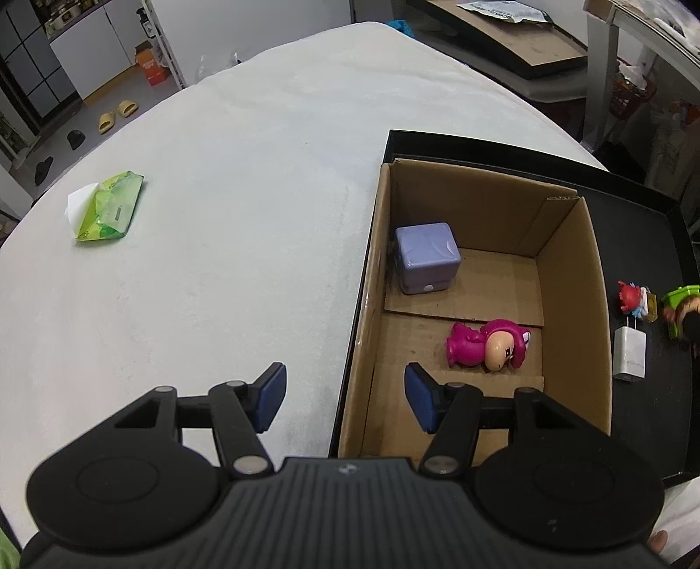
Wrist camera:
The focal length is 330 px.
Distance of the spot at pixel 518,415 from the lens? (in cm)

Looks like 7.6 cm.

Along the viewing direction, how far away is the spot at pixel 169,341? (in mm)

Somewhere near 273 mm.

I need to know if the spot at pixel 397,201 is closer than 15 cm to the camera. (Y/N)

N.

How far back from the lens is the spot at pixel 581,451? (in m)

Maybe 0.054 m.

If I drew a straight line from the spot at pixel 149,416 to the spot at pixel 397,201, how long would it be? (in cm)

About 21.6 cm apart.

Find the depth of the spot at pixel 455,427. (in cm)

7.5 cm or so.

